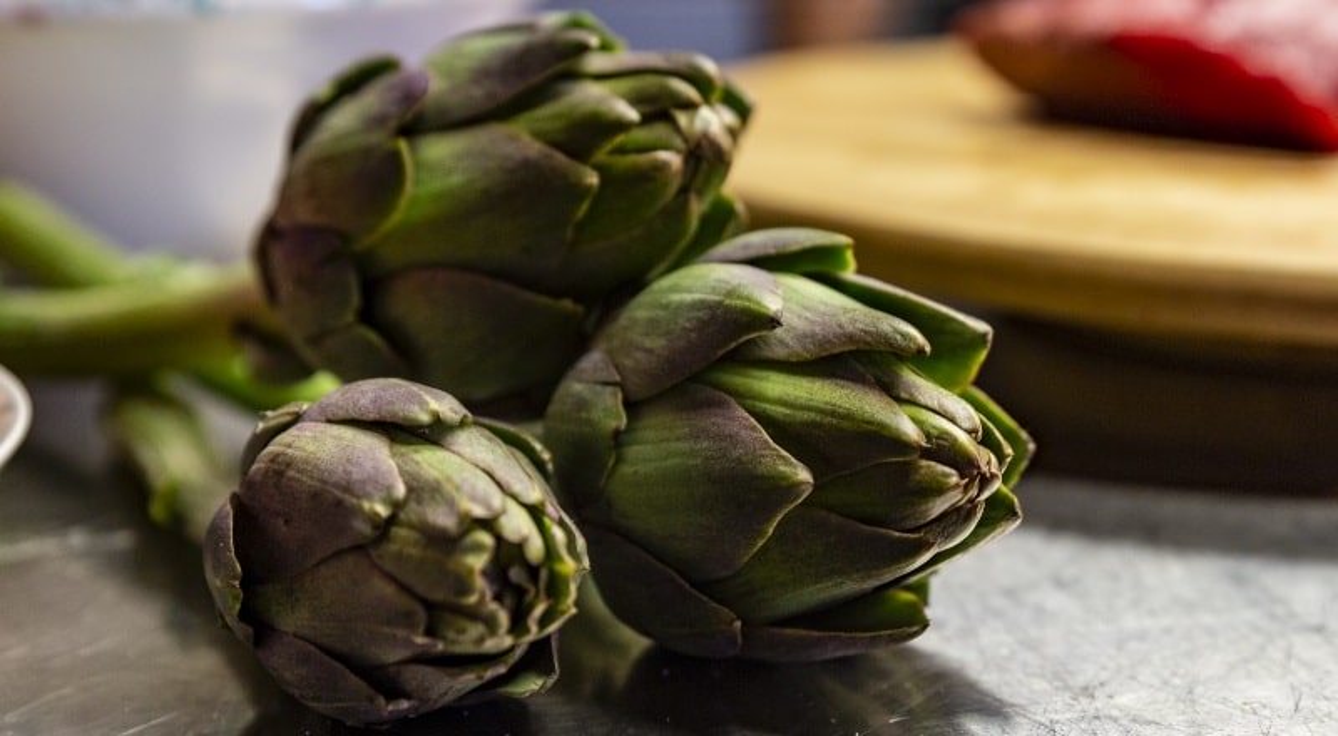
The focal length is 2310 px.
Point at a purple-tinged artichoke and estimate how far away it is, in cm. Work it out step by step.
Position in the image: (494, 204)
Opposite edges: (270, 301), (738, 94)
Size in the image = √((738 - 270)² + (301 - 94)²) = 512 px
Real size ≈ 9.9 cm
Distance = focal length × real size / size in the image = 2310 × 9.9 / 512 = 44.7 cm
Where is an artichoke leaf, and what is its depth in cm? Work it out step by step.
Position in the image: (817, 566)
Opposite edges: (706, 594), (932, 541)
Size in the image = √((932 - 706)² + (594 - 541)²) = 232 px
Real size ≈ 3.9 cm
Distance = focal length × real size / size in the image = 2310 × 3.9 / 232 = 38.8 cm
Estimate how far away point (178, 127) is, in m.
0.672
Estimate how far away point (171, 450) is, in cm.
50.1
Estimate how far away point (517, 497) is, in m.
0.369
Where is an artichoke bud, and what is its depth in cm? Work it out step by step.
Position in the image: (780, 452)
Opposite edges: (556, 465), (1024, 435)
Size in the image = √((1024 - 556)² + (465 - 435)²) = 469 px
Real size ≈ 8.0 cm
Distance = focal length × real size / size in the image = 2310 × 8.0 / 469 = 39.4 cm
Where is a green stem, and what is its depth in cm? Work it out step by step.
Position in the image: (168, 455)
Opposite edges: (124, 383), (208, 524)
Size in the image = √((208 - 124)² + (524 - 383)²) = 164 px
Real size ≈ 3.6 cm
Distance = focal length × real size / size in the image = 2310 × 3.6 / 164 = 50.7 cm
